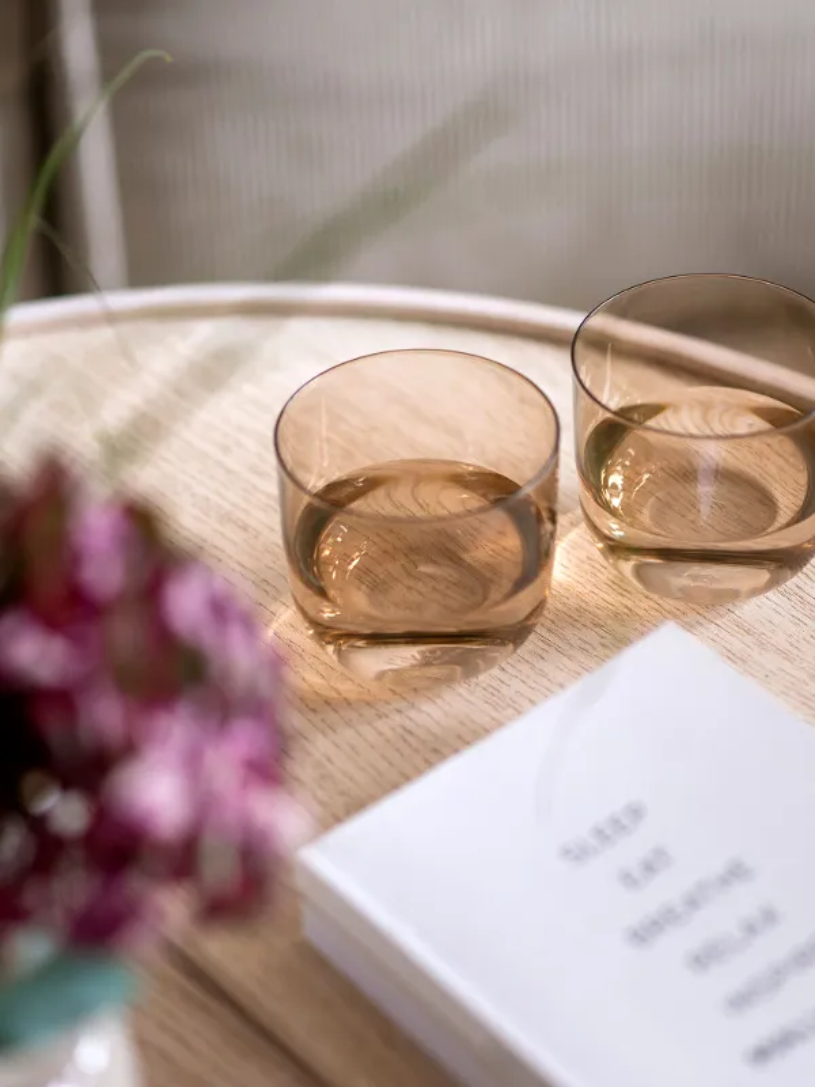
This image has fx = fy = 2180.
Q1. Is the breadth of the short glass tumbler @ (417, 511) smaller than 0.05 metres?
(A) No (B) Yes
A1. A

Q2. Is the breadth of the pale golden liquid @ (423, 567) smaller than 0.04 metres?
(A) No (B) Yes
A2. A

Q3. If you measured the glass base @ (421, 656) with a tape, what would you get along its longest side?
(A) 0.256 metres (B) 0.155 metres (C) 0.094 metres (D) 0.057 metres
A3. D

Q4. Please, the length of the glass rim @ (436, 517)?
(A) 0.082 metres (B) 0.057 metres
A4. A

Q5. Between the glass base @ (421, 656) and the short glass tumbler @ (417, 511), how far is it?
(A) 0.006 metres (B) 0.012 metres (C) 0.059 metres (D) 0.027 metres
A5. C

